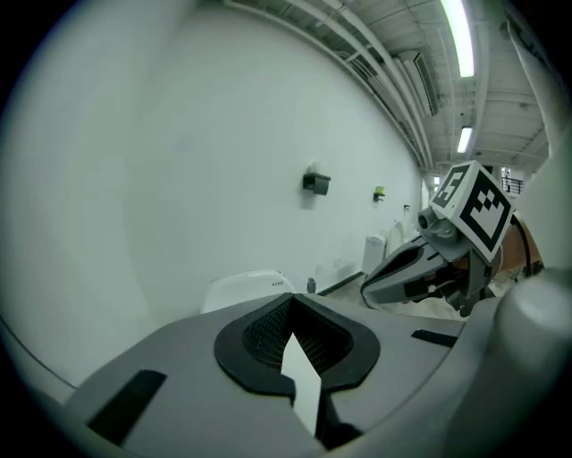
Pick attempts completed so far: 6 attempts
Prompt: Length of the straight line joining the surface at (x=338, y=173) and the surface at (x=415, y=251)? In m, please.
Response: The distance is about 1.107 metres.

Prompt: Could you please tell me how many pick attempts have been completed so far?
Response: So far, 6 attempts have been completed.

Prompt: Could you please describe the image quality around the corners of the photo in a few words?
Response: Dark, with heavy vignetting

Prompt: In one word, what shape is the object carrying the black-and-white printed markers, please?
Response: Cube

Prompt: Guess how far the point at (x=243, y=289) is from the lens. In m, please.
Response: It's roughly 0.488 metres from the lens.

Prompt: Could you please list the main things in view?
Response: In view are a black and grey gripper, another grey device with a patterned marker cube, a white wall, small wall-mounted items, ceiling pipes and lights.

